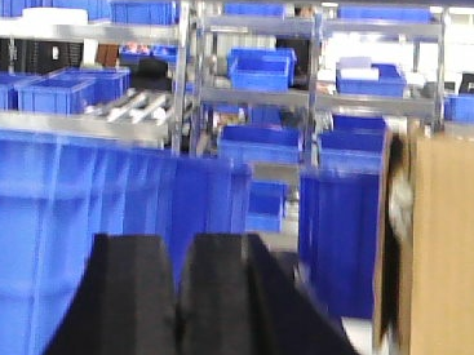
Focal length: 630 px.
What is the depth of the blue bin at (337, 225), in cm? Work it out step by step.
Physical span ≈ 16.4 cm
Edge pixels: (333, 317), (340, 172)
Span in pixels = √((340 - 333)² + (317 - 172)²) = 145 px
Depth = focal length · physical span / span in pixels = 630 · 16.4 / 145 = 71.3 cm
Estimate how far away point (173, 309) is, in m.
0.096
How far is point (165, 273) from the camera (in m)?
0.105
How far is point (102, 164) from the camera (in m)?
0.392
